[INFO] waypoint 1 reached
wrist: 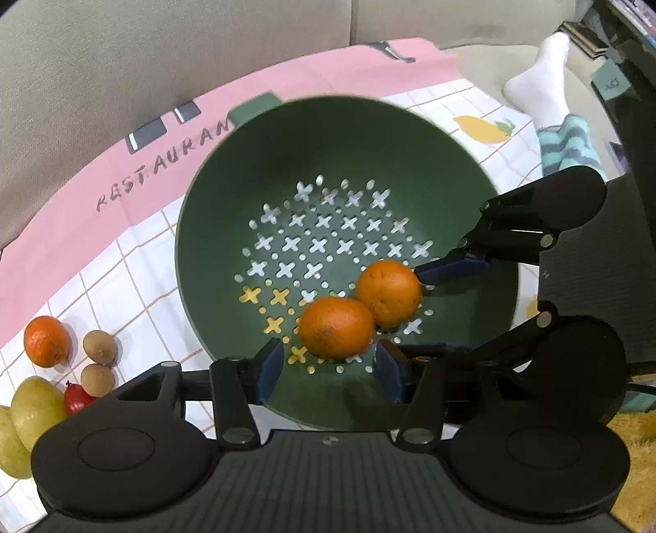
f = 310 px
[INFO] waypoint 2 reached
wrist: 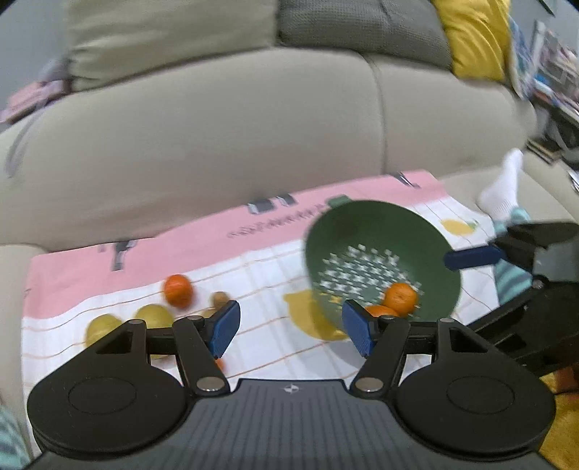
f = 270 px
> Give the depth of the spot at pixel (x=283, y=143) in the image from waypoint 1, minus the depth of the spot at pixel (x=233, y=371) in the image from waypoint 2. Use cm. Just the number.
-8.3
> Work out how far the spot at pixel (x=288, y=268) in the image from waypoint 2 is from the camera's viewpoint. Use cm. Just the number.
37.8
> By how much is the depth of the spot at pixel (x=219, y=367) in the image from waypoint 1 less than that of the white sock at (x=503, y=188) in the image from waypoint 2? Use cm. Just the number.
37.1
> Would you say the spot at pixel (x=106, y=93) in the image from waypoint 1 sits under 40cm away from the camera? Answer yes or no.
Yes.
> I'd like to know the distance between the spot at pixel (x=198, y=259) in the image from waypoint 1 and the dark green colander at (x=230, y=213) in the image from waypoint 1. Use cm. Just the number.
4.7
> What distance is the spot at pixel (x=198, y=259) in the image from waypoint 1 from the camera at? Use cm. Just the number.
15.1
